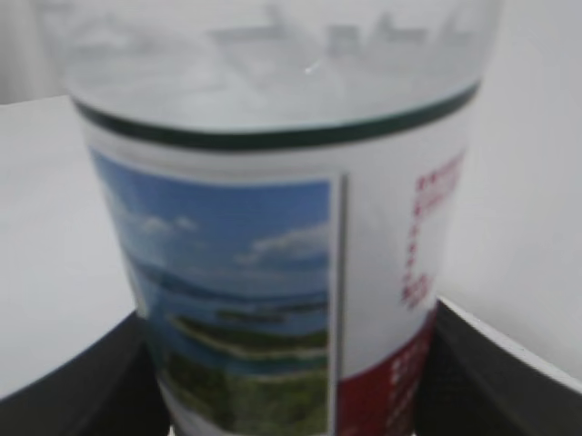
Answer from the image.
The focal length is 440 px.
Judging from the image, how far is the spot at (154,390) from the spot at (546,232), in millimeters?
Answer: 321 millimeters
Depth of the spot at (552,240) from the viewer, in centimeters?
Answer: 32.8 centimeters
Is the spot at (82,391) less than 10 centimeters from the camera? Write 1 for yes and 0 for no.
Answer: 1
